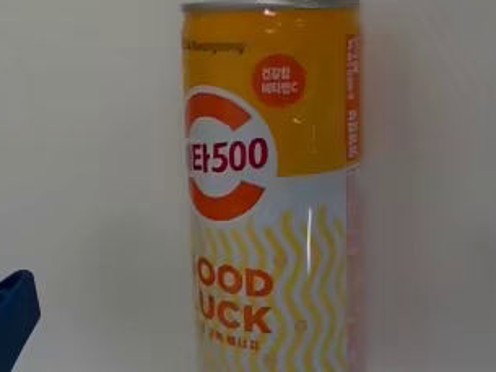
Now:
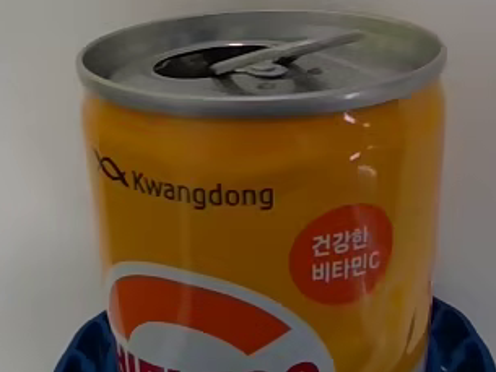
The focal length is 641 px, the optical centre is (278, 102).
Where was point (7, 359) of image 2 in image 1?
[156, 218]
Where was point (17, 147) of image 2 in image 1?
hidden
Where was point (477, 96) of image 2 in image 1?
out of view
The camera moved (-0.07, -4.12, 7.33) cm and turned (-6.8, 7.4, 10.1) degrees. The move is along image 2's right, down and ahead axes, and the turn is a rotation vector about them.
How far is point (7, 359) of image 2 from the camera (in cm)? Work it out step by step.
In image 1: (156, 218)
Lens distortion: small
With the camera's turn undone = (156, 218) rotated by (6.8, -7.4, -10.1) degrees = (87, 171)
Shift in y = 171 − 359 = -188 px
Pixels from centre = 171 − 102 = 69 px
Depth = (focal length × move down − pixels from centre × move ahead) / shift = (641 × (-4.12) − 69 × 7.33) / (-188) = (-2640.92 − 505.77) / (-188) = -3146.69 / (-188) = 16.7 cm
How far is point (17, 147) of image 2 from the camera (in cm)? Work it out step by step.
In image 1: hidden, so can't triangulate
Depth by eye ≈ 14.7 cm
